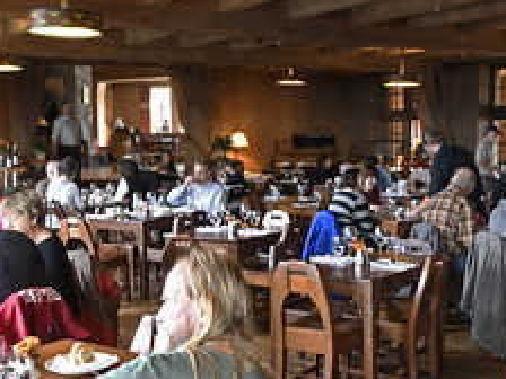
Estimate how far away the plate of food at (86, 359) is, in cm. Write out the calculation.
Edge pixels: (43, 364), (119, 358)
Real span ≈ 25.1 cm
Span in the image = √((119 − 43)² + (364 − 358)²) = 76 px
Focal length ≈ 810 px
Distance from the camera = focal length × real span / span in the image = 810 × 25.1 / 76 = 267.5 cm
